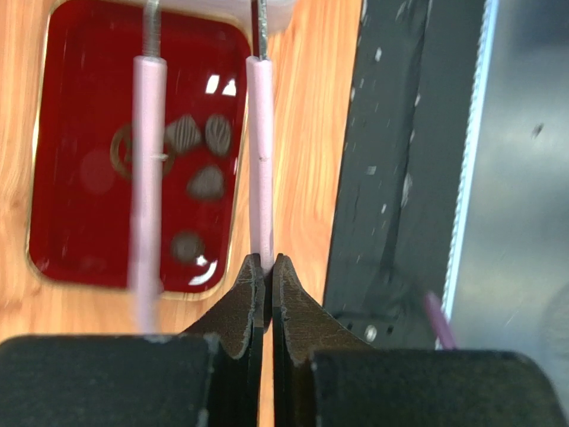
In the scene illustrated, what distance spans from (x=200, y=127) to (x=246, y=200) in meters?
0.075

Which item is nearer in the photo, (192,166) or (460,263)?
(192,166)

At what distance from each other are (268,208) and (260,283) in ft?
0.080

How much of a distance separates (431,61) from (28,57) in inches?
13.99

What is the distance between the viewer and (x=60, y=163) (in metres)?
0.322

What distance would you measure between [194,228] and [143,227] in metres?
0.044

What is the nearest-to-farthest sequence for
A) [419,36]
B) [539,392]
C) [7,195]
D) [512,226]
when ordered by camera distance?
[539,392], [7,195], [419,36], [512,226]

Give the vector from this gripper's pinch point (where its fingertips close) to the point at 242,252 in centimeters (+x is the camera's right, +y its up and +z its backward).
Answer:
(-3.3, -1.6, -20.3)

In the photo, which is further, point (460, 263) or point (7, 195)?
point (460, 263)

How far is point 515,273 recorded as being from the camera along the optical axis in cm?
38.7

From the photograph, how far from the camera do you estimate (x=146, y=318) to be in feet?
1.119

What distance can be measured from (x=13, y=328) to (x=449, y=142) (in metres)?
0.431

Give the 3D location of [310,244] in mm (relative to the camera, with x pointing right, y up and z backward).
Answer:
(24, -29, -361)

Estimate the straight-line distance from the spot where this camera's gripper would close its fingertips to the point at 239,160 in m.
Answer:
0.206

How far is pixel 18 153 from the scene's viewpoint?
12.55 inches

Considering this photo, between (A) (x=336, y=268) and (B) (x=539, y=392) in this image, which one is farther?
(A) (x=336, y=268)

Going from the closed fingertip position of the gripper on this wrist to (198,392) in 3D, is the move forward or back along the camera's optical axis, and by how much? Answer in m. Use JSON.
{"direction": "back", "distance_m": 0.118}

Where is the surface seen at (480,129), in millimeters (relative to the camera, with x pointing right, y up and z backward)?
(186, 80, -372)

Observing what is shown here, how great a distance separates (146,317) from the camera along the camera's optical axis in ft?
1.118

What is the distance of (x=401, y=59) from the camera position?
359 millimetres

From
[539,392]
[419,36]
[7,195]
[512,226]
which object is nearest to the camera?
[539,392]

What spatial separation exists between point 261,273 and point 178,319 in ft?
0.848

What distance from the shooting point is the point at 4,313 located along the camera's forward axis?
0.324 meters

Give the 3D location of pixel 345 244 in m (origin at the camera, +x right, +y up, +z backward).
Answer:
(0.057, -0.029, -0.364)

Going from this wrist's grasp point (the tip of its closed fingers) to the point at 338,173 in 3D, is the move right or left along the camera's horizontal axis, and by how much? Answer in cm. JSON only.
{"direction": "right", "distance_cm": 5.5}

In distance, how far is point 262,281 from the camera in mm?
111

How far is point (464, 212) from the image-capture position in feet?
1.232
